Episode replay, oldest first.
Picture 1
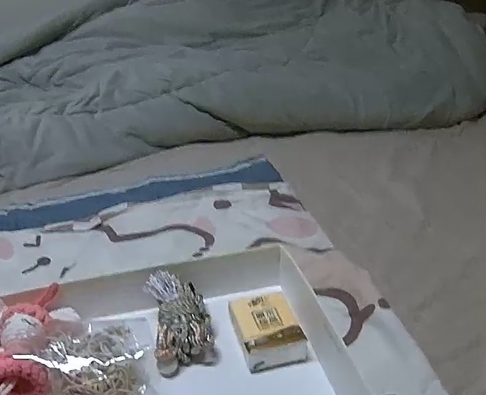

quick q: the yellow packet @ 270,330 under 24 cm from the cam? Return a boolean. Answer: False
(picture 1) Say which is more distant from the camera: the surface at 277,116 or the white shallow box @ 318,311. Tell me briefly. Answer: Probably the surface at 277,116.
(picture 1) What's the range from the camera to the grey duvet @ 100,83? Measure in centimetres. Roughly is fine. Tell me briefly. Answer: About 82 cm from the camera.
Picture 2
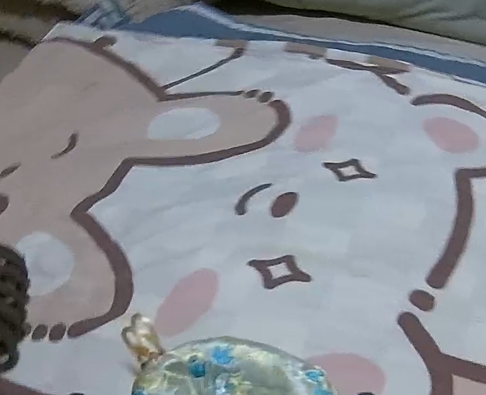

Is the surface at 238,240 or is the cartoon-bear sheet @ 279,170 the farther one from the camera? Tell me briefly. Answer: It would be the cartoon-bear sheet @ 279,170.
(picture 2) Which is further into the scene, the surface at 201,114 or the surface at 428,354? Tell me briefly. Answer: That's the surface at 201,114.
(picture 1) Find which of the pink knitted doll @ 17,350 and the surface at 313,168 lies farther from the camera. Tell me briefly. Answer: That would be the surface at 313,168.
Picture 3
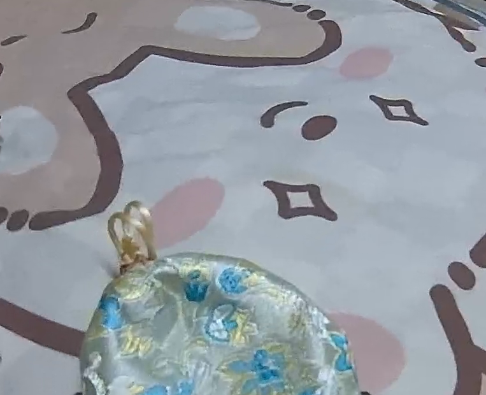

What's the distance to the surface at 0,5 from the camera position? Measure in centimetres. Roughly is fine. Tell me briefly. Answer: Its depth is about 37 cm.
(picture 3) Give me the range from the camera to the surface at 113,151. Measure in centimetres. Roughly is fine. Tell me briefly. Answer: Looks like 24 cm.
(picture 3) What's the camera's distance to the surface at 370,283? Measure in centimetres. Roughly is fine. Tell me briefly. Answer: Looks like 19 cm.
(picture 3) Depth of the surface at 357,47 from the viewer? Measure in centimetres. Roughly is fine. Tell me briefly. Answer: Estimated at 31 cm.
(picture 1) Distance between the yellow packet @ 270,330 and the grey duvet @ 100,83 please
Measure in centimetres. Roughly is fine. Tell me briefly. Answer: My estimate is 61 cm.
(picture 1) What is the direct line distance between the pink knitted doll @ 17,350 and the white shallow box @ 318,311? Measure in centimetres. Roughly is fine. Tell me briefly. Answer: Approximately 26 cm.
